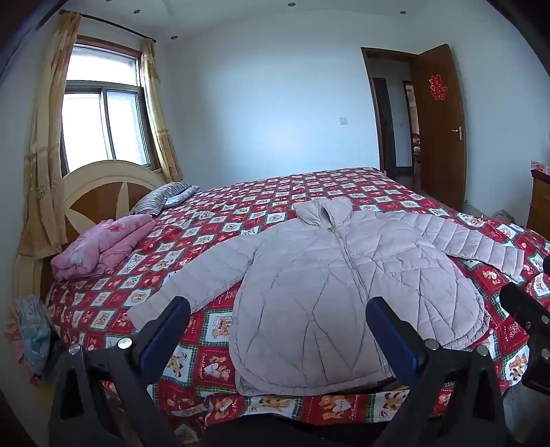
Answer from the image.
From the viewpoint of this photo, the spot at pixel <405, 157> is 3.72 m away.
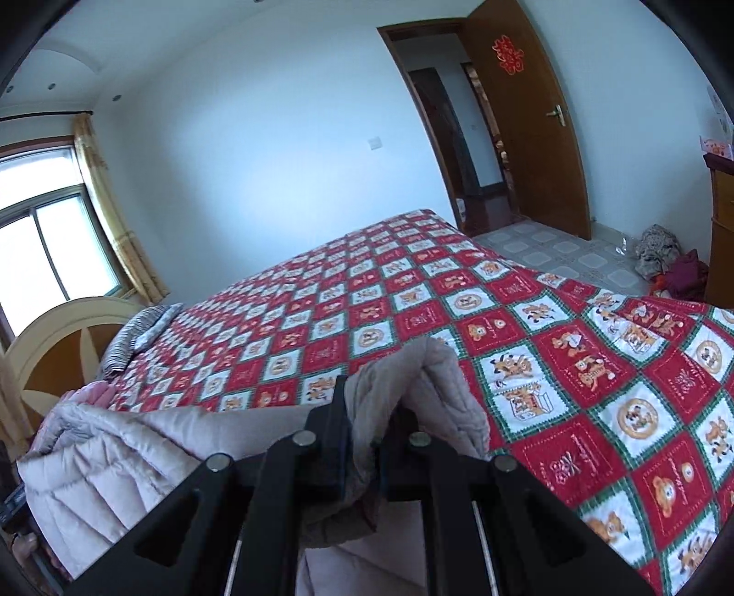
From the viewpoint of this photo, the spot at pixel <169, 316> is 1.44 m away.
